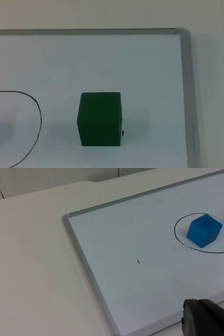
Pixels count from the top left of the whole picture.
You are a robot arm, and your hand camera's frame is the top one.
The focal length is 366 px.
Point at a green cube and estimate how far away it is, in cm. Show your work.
Location: (100, 119)
Edges: (99, 92), (99, 146)
Size in pixels = 146 - 92 = 54 px
True size ≈ 6.7 cm
Distance from the camera = focal length · true size / size in pixels = 366 · 6.7 / 54 = 45.4 cm
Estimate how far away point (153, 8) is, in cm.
65.9
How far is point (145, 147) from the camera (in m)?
0.46
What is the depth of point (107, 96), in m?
0.45
